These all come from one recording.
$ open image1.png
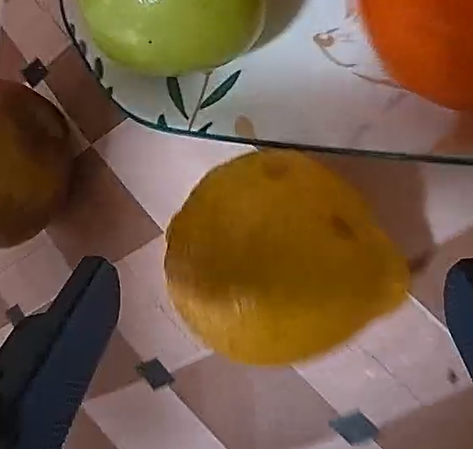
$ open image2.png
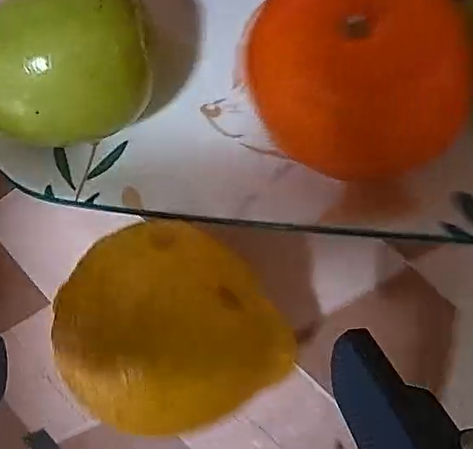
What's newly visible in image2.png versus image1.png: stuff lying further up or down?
up
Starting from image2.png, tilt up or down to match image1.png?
down
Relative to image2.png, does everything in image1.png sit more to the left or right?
right
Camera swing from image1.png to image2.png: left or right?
right
